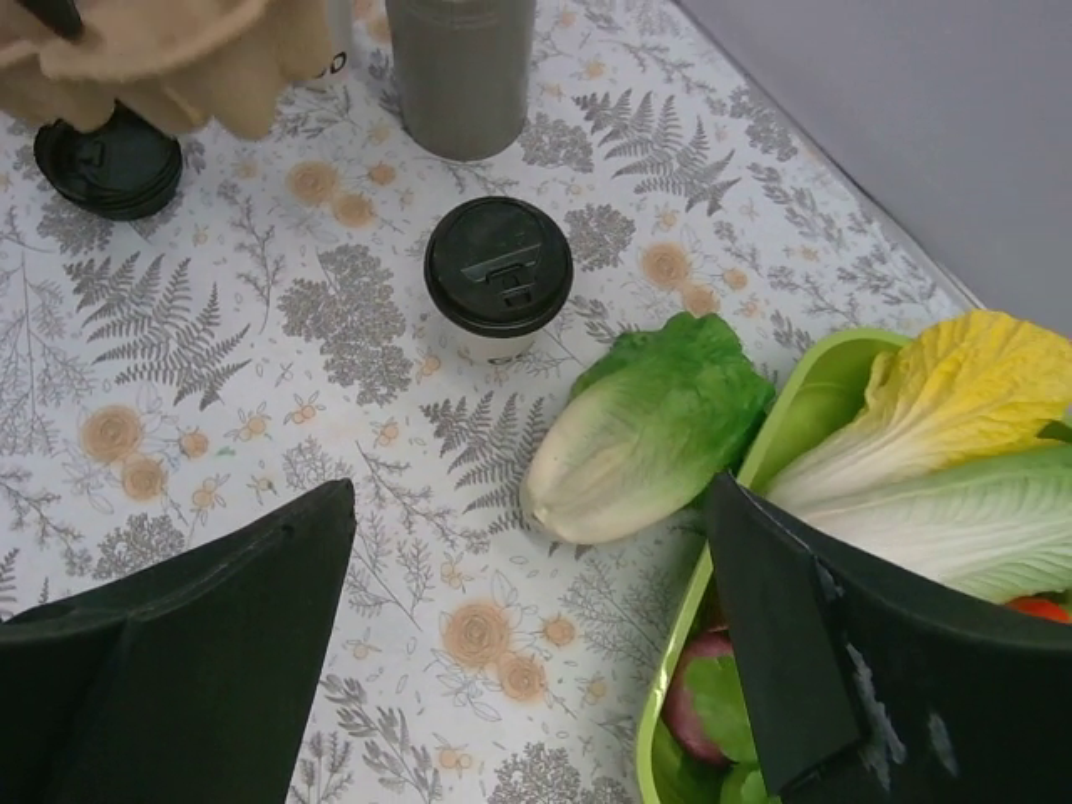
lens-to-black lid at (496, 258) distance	0.39 m
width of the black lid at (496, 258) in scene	0.09 m
